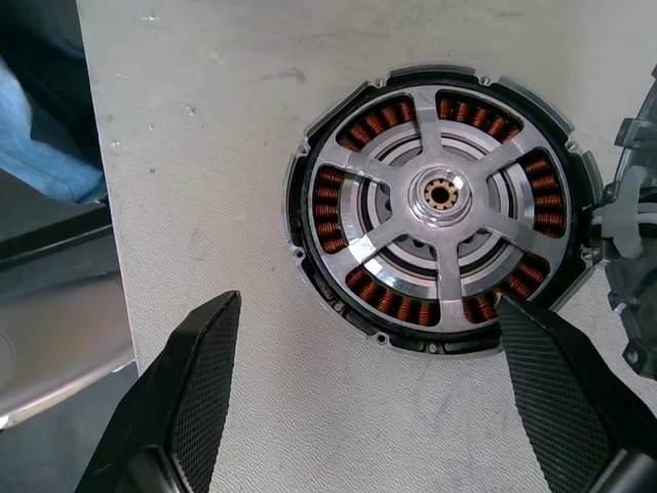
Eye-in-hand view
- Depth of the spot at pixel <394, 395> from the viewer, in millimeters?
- Around 133 mm.
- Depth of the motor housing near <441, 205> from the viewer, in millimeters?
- Around 121 mm.
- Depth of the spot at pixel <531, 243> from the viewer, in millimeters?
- Around 115 mm.
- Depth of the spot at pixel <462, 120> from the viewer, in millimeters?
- Around 126 mm.
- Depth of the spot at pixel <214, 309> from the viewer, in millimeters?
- Around 90 mm.
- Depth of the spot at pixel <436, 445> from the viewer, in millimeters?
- Around 129 mm.
